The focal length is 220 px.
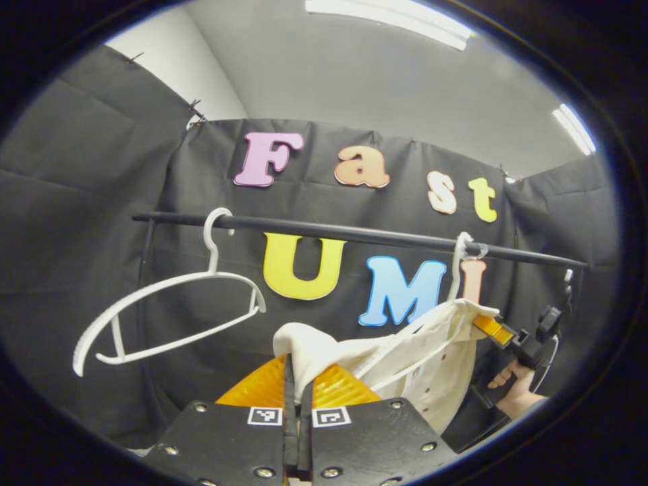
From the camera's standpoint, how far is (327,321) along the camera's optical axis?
0.743 metres

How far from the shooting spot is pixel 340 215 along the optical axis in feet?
2.740

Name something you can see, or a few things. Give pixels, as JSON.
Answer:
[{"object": "cream garment", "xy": [438, 368]}, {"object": "black rail", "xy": [350, 233]}, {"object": "bare white hanger", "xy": [161, 310]}]

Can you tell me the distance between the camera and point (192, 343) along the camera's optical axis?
64.3 centimetres

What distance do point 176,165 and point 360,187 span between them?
2.732 ft

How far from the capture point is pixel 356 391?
8.5 cm

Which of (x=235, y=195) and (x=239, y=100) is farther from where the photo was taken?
(x=239, y=100)

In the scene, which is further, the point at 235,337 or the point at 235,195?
the point at 235,195

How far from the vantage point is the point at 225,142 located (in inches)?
32.66

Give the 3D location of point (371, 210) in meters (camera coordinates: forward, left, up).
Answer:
(0.849, -0.195, 0.149)

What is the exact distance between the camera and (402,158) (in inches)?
35.72

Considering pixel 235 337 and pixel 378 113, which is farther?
pixel 378 113

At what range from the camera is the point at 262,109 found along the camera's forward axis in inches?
80.14

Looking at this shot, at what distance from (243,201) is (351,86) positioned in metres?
1.902

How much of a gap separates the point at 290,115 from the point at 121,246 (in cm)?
246.0

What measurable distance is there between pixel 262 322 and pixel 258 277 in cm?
19.2

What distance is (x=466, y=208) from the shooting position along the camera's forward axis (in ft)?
2.925

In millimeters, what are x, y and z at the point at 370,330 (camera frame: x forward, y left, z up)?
(754, -189, -377)
